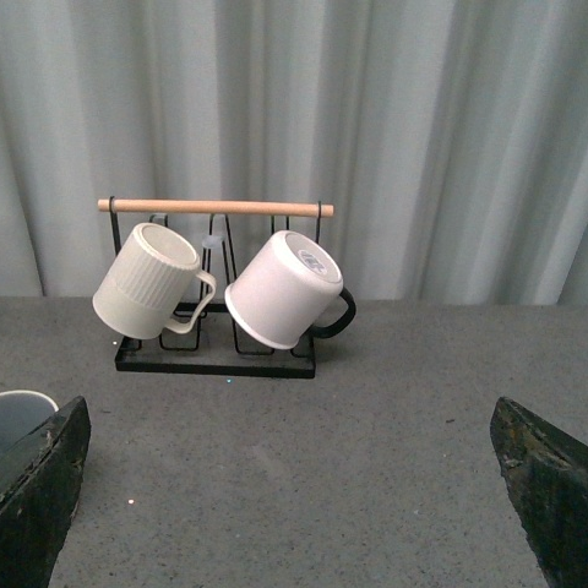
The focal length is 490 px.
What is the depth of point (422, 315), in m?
0.667
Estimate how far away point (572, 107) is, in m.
0.581
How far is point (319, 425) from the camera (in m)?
0.482
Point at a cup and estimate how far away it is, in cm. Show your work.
Location: (146, 282)
Opposite edges: (128, 336), (187, 240)
Span in the image = √((187 - 128)² + (336 - 240)²) = 113 px
True span ≈ 11.6 cm
Distance = focal length × true span / span in the image = 490 × 11.6 / 113 = 50.3 cm
